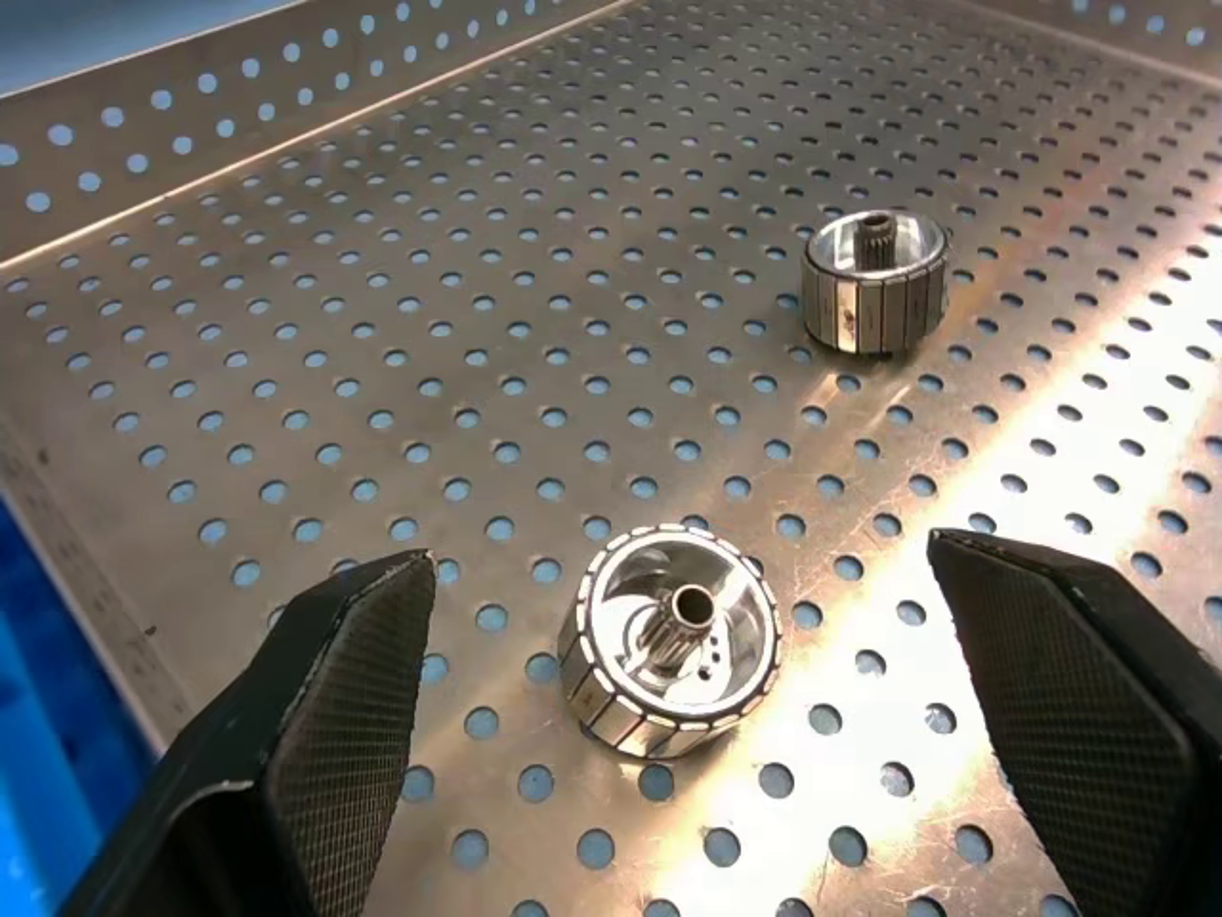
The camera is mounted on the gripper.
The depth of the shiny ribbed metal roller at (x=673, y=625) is 12.7 centimeters.
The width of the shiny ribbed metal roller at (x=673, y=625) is 4.2 centimeters.
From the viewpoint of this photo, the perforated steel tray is 20.9 centimeters away.
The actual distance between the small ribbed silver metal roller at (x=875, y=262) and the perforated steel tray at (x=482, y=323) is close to 10.7 centimeters.
